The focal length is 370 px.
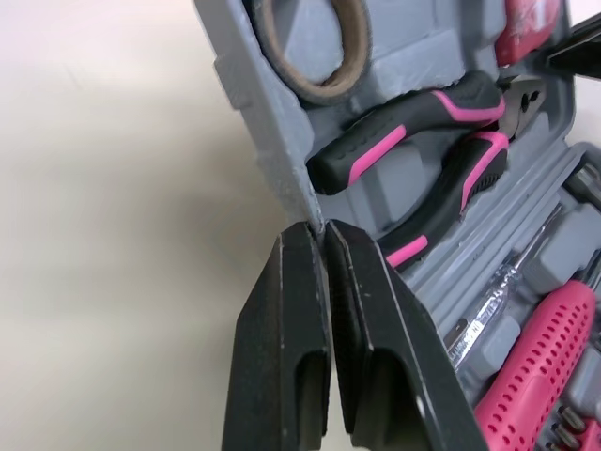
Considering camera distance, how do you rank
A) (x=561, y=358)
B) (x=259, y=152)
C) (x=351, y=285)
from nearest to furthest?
(x=351, y=285)
(x=259, y=152)
(x=561, y=358)

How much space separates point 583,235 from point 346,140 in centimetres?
14.7

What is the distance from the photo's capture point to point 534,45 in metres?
0.174

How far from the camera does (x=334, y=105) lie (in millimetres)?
116

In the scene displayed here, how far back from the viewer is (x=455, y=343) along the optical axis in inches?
5.37

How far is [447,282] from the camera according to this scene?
0.140 meters

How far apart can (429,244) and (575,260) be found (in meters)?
0.090

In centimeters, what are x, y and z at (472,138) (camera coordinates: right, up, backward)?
(7.3, 3.7, -15.6)

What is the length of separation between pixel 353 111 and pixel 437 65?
0.045 meters

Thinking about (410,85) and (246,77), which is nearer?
(246,77)

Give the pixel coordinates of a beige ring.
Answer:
[315, 38]

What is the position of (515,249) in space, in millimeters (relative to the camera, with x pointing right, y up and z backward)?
(94, -11, -162)

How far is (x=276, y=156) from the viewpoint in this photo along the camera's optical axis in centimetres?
9.5

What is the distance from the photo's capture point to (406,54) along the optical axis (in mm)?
127

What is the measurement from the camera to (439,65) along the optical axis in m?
0.140

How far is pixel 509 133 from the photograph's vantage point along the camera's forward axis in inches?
6.74

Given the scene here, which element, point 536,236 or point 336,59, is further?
point 536,236

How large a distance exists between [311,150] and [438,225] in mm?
57
